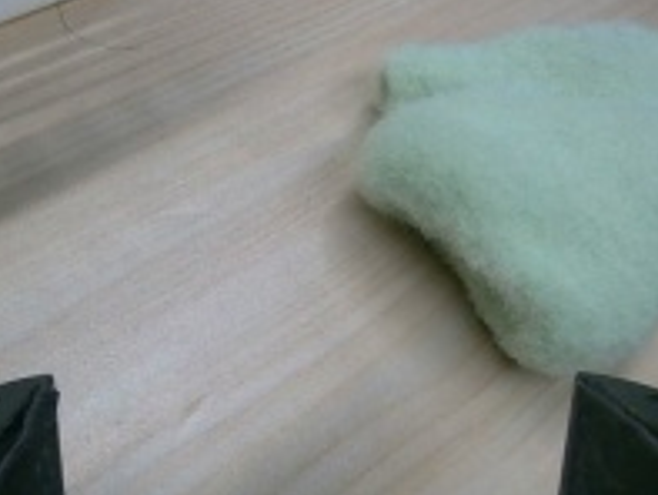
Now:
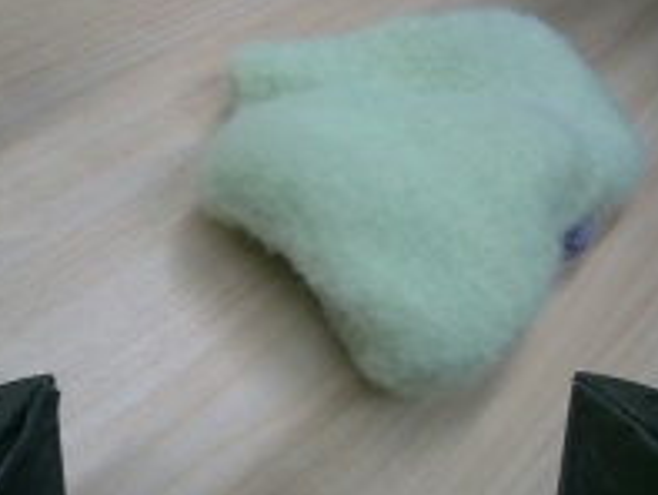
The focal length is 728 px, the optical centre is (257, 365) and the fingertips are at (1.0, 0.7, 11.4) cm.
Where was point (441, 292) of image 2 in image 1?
[591, 280]
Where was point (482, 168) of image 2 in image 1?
[626, 168]
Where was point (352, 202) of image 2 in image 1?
[510, 193]
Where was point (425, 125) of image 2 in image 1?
[571, 126]
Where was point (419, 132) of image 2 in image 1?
[565, 132]
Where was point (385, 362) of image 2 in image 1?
[537, 341]
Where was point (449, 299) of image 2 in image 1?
[598, 286]
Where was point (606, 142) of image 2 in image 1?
out of view
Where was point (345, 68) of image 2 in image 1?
[489, 72]
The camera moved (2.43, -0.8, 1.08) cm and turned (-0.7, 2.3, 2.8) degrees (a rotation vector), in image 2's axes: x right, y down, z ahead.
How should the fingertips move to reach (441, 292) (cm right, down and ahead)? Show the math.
Same point in image 1: (591, 280)
Lens distortion: small
Corrected for the turn = (591, 280) rotated by (0.7, -2.3, -2.8) degrees = (552, 257)
Parallax in x = 552 - 441 = 111 px
Pixels from centre = 552 - 257 = 295 px
Depth = (focal length · move right - pixels from centre · move ahead) / parallax = (728 · 2.43 - 295 · 1.08) / 111 = (1769.04 - 318.6) / 111 = 1450.44 / 111 = 13.1 cm
Right of the camera = (x - centre x) · depth / focal length = (441 - 257) · 13.1 / 728 = 3.3 cm
Down from the camera = (y - centre y) · depth / focal length = (292 - 365) · 13.1 / 728 = -1.3 cm
Offset = (right, down, depth) - fingertips = (3.3, -1.3, 13.1) - (1.0, 0.7, 11.4) = (2.3, -2.0, 1.7) cm
Would closing now pinch that exact spot? no
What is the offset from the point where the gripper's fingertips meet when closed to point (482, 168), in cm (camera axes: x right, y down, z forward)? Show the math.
Same point in image 1: (626, 168)
Lens distortion: small
Corrected for the turn = (626, 168) rotated by (0.7, -2.3, -2.8) degrees = (581, 145)
Parallax in x = 581 - 482 = 99 px
Pixels from centre = 581 - 257 = 324 px
Depth = (focal length · move right - pixels from centre · move ahead) / parallax = (728 · 2.43 - 324 · 1.08) / 99 = (1769.04 - 349.92) / 99 = 1419.12 / 99 = 14.3 cm
Right of the camera = (x - centre x) · depth / focal length = (482 - 257) · 14.3 / 728 = 4.4 cm
Down from the camera = (y - centre y) · depth / focal length = (168 - 365) · 14.3 / 728 = -3.9 cm
Offset = (right, down, depth) - fingertips = (4.4, -3.9, 14.3) - (1.0, 0.7, 11.4) = (3.4, -4.6, 2.9) cm
Would closing now pinch that exact spot? no
